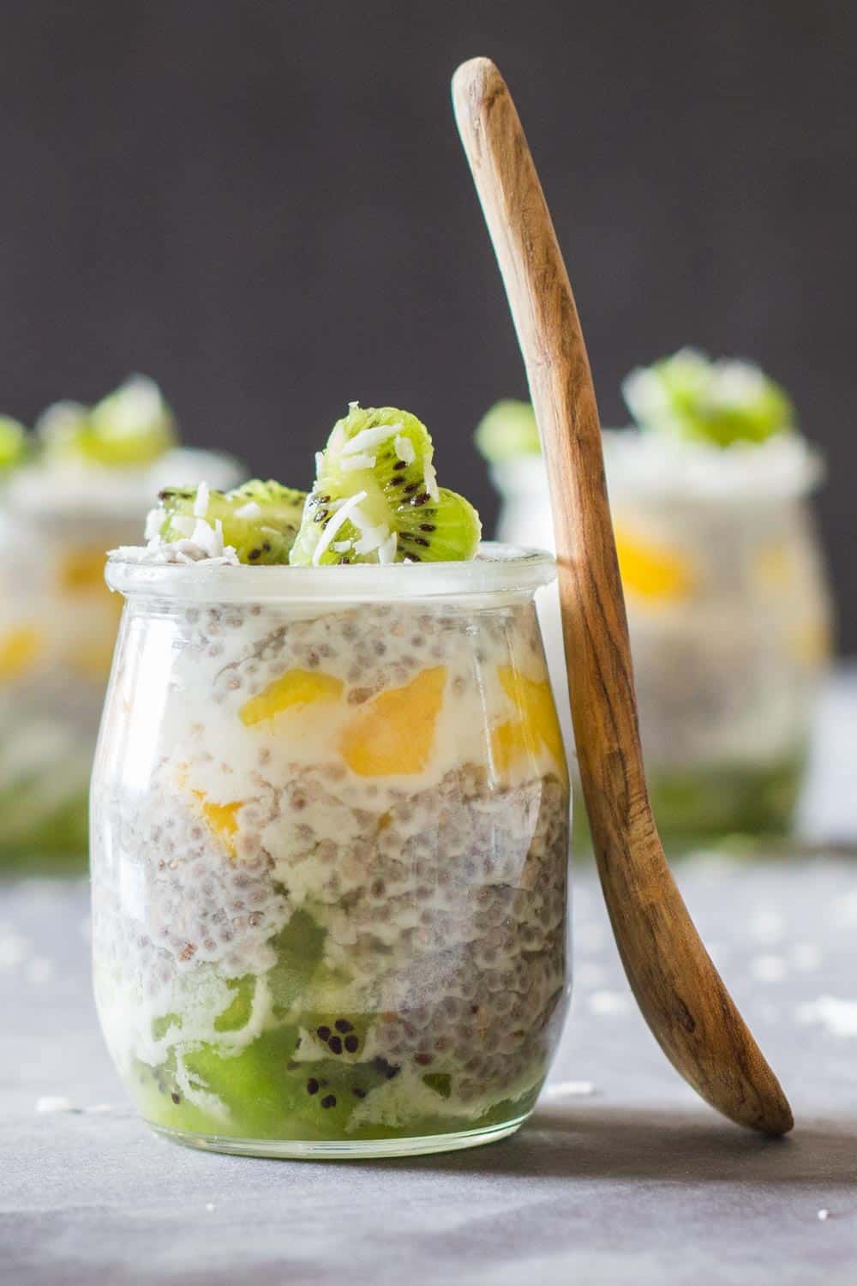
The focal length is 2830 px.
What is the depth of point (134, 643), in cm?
38.3
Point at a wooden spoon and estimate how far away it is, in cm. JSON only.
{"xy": [599, 629], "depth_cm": 38.4}
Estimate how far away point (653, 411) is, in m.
0.646
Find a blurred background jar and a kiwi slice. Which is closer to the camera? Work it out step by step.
Blurred background jar: at (700, 585), depth ≈ 62.8 cm
Kiwi slice: at (382, 498), depth ≈ 37.2 cm
Comparison: 37.2 < 62.8
Answer: kiwi slice
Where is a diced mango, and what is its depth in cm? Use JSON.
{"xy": [396, 728], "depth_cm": 36.6}
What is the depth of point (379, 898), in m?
0.365
